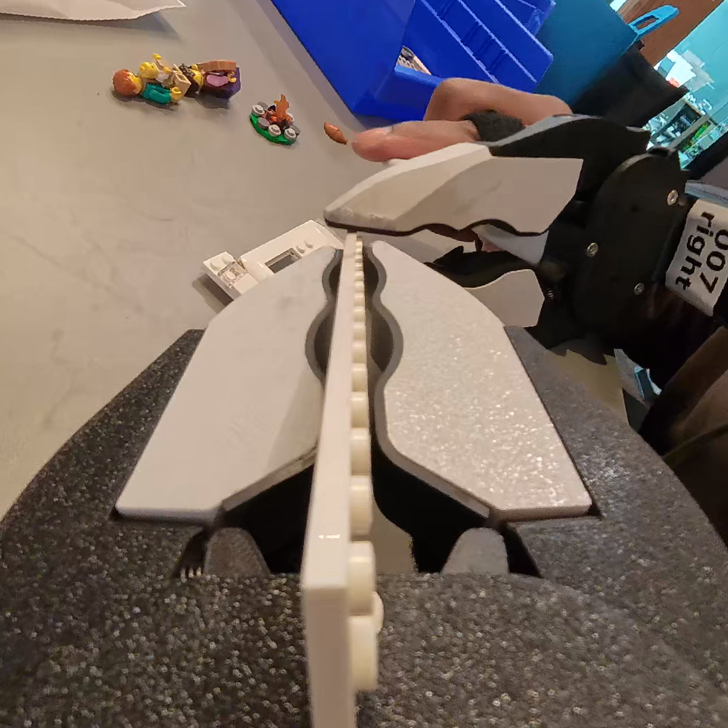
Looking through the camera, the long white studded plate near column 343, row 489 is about 47 mm away.
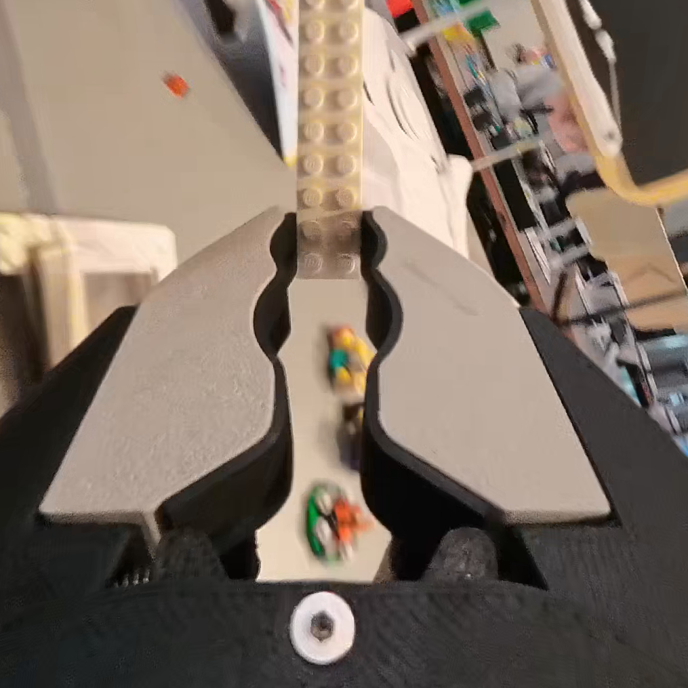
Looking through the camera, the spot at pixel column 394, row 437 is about 75 mm away.
